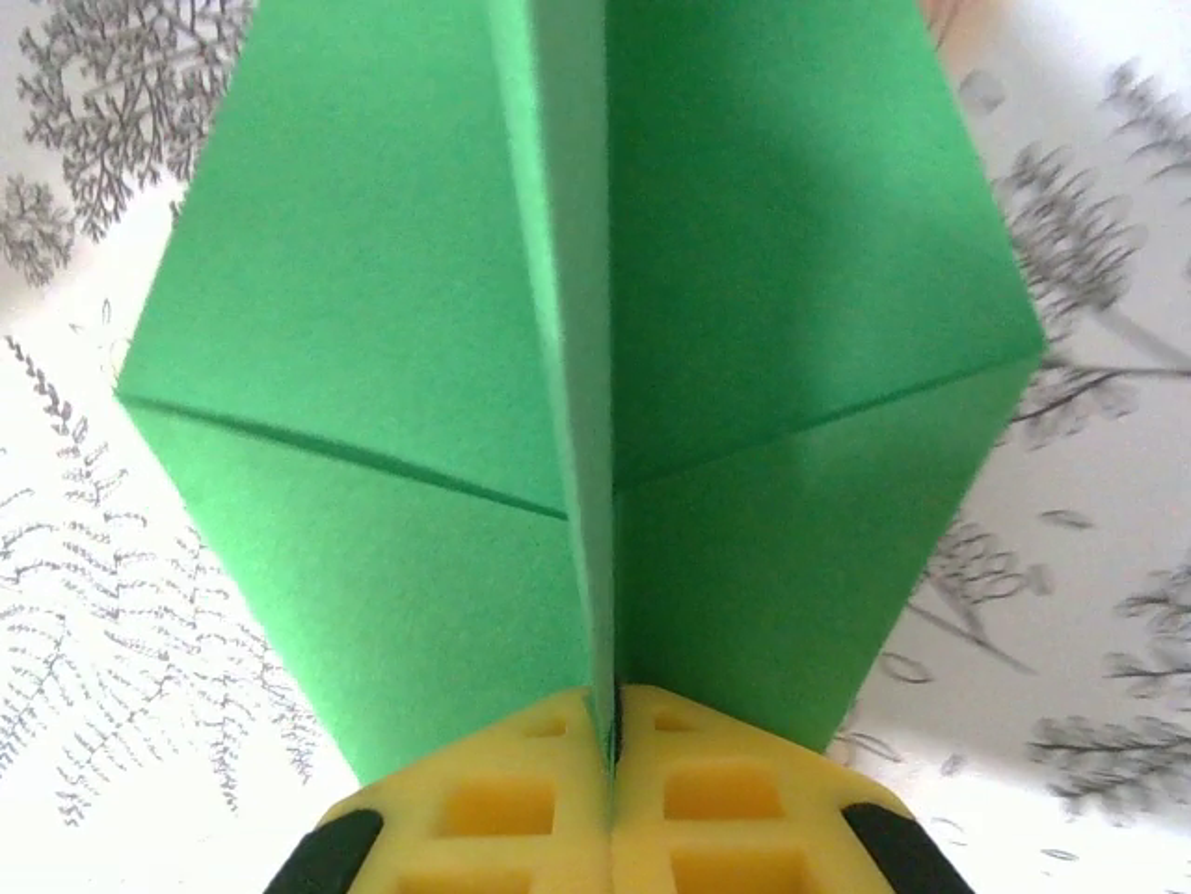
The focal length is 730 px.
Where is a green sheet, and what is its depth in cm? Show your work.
Position in the image: (494, 483)
Opposite edges: (120, 390), (1018, 390)
Apparent size = 1018 - 120 = 898 px
Physical size ≈ 10.0 cm
Distance = focal length · physical size / apparent size = 730 · 10.0 / 898 = 8.1 cm
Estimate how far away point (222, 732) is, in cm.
13.3
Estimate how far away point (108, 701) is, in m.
0.140
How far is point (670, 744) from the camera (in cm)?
7.4
